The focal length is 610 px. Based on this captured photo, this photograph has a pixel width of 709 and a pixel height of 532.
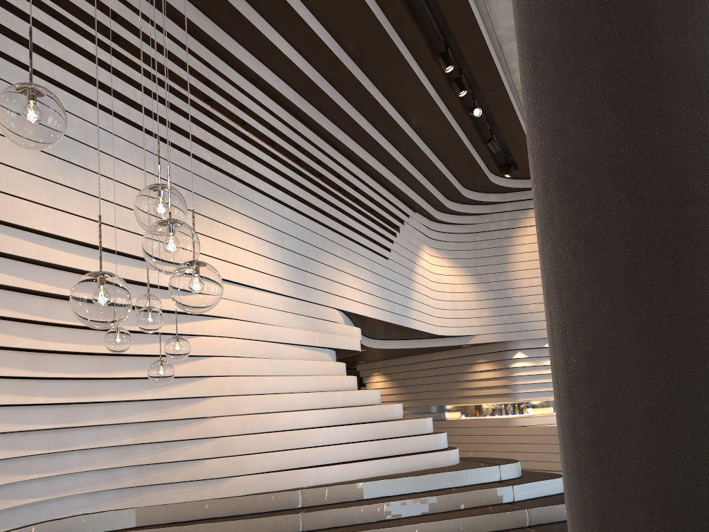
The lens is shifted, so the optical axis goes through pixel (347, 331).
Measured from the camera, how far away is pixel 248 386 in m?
5.75

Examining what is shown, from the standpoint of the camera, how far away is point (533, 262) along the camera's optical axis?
12.6 metres

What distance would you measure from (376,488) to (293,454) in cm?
86

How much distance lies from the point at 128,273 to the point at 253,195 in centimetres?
207

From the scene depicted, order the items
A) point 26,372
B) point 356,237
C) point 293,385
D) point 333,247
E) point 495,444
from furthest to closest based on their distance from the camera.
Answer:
point 495,444
point 356,237
point 333,247
point 293,385
point 26,372

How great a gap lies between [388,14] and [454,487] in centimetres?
521

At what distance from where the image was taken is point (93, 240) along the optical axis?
429cm

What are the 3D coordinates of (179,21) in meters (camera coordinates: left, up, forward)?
(1.54, 2.84, 5.60)

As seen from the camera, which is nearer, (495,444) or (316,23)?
(316,23)

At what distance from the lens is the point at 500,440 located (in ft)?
44.2

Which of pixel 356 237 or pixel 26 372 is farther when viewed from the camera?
pixel 356 237

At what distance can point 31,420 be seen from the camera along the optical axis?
4.32m

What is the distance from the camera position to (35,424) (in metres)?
4.35

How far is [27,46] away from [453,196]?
9.15 metres

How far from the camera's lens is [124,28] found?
4.90 meters

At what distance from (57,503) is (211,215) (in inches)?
108

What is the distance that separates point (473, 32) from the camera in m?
7.29

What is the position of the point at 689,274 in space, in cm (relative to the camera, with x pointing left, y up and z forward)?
(-33, 5, 58)

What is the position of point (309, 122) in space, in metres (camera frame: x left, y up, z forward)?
(0.49, 2.66, 7.75)

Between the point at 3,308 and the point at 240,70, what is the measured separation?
3864mm

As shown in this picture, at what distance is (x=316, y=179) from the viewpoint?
780cm

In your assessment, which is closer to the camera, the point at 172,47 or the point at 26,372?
the point at 26,372

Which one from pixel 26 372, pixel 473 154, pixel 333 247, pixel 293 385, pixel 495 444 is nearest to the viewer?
pixel 26 372
